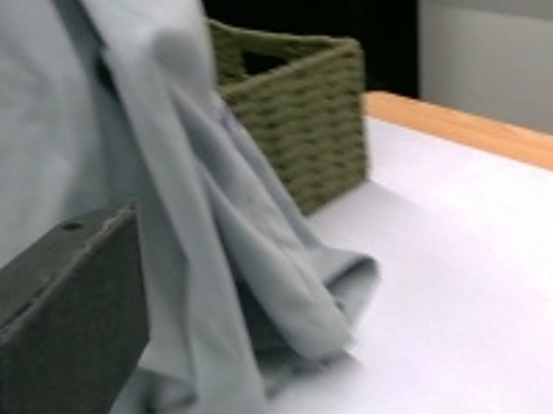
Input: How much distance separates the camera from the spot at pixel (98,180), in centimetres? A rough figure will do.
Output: 26 centimetres.
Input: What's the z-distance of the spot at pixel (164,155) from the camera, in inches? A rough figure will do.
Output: 10 inches.
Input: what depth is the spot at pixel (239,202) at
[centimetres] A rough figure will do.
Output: 29 centimetres.
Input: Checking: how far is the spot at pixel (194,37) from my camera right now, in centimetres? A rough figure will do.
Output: 26 centimetres.
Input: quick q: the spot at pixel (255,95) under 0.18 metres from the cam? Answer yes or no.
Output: No.
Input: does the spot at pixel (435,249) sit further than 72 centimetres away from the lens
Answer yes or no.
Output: No.
